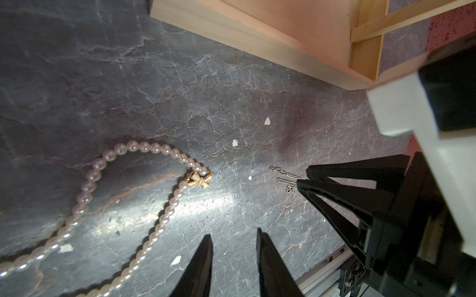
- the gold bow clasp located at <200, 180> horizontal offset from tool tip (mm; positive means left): 32
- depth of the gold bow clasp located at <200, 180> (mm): 149
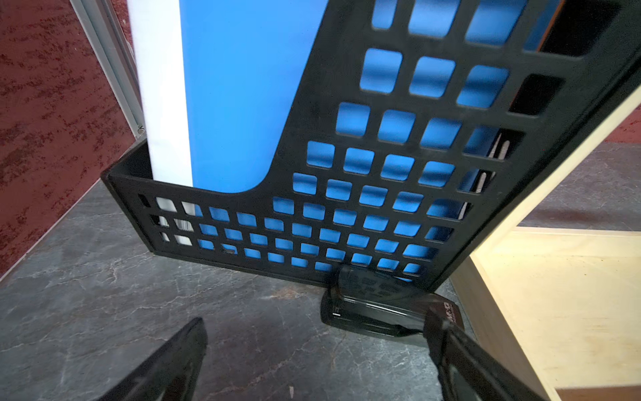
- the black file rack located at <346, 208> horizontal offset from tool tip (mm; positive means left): -18
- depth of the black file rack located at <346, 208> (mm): 141
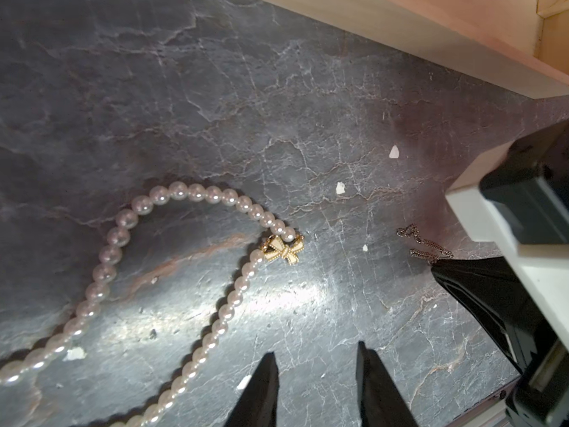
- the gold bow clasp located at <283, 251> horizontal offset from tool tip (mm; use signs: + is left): 19
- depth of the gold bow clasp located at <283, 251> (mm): 153
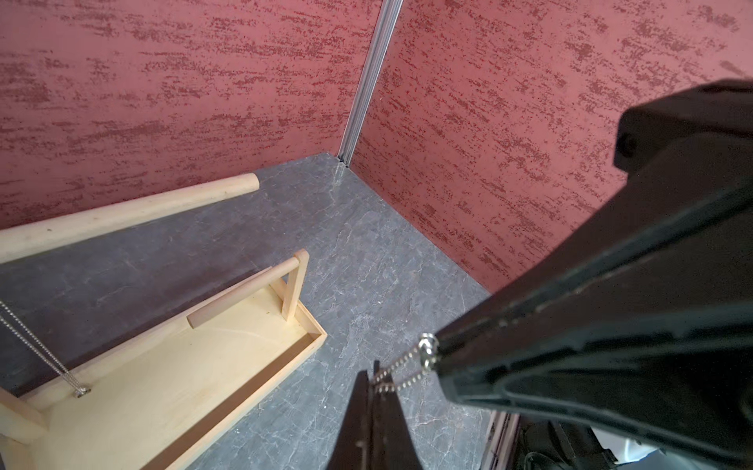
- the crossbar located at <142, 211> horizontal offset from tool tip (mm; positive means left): 178
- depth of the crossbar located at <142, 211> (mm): 204
